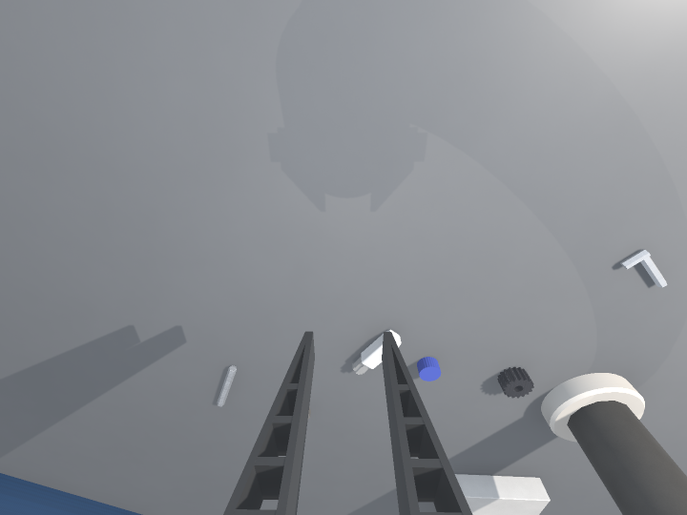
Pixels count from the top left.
distance camera the cap at <428, 369> Answer: 0.298 meters
Can you tell if the plug at <372, 355> is more than 0.7 meters away from the camera? Answer: nope
What's the as-the-crow-flies distance from the gear at <515, 382> to the plug at <372, 355>? Answer: 0.143 meters
